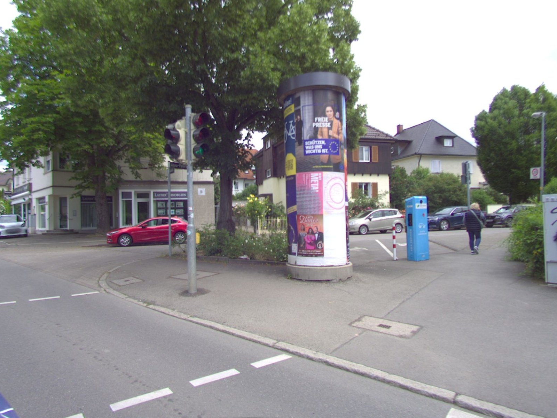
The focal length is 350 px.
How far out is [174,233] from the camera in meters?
17.5

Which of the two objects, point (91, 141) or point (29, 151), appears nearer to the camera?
point (29, 151)

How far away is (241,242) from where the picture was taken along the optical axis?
36.9 feet

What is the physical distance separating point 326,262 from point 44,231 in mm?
27550

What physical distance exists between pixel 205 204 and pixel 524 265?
18.1m

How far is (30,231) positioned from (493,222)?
34.5 meters

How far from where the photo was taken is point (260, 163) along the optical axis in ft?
33.7

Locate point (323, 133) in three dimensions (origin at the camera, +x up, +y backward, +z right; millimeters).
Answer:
(1503, -7203, 920)

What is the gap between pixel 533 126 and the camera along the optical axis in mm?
29630

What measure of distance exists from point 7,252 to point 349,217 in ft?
58.4

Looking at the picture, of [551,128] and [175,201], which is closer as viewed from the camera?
[175,201]

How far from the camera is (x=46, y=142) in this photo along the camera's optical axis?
16.4 metres

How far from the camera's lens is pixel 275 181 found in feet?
96.7

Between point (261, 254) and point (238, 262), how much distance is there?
75cm

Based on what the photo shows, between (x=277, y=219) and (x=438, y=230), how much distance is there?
453 inches

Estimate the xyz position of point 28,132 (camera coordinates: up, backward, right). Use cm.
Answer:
(360, -1596, -1208)

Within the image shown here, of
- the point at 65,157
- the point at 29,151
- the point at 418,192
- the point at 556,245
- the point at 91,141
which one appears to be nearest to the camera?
the point at 556,245

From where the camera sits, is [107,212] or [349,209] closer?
[349,209]

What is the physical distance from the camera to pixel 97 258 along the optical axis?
44.5 ft

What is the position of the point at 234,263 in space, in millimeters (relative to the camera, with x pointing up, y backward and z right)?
(-1454, -9387, -1198)

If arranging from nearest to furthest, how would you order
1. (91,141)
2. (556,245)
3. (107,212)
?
1. (556,245)
2. (91,141)
3. (107,212)

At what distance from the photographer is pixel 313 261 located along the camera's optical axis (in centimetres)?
710

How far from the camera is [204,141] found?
6.36 metres
